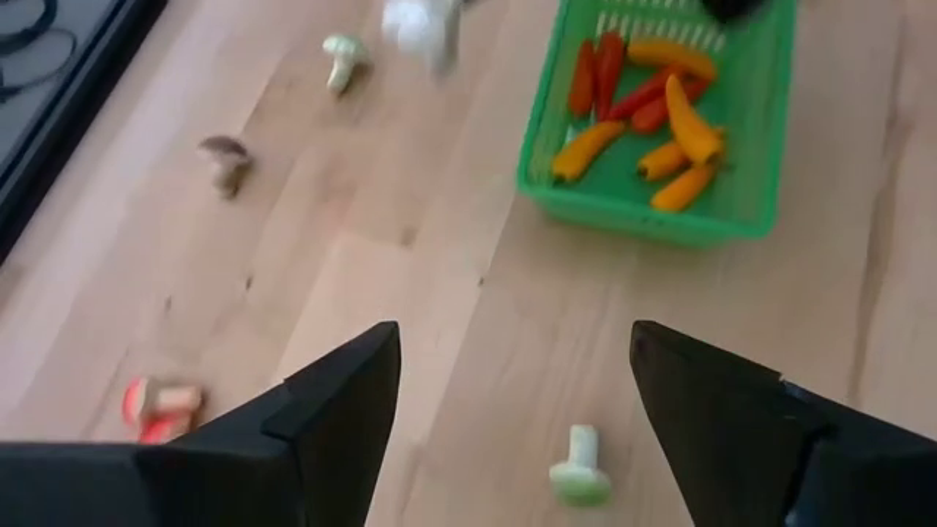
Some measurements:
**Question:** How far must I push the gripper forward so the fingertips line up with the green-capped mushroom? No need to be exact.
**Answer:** About 7 centimeters

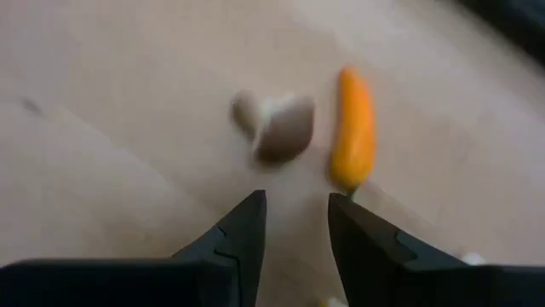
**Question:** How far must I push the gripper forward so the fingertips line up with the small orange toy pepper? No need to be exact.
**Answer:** About 1 centimeter

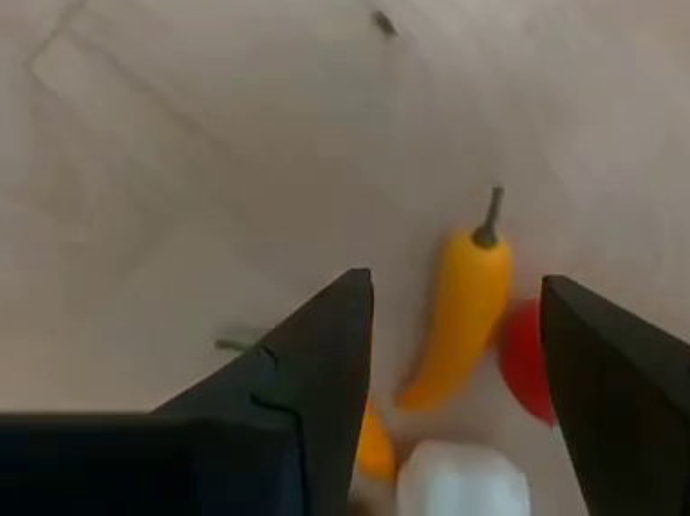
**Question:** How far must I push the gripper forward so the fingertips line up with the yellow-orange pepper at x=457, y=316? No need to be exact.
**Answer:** About 2 centimeters

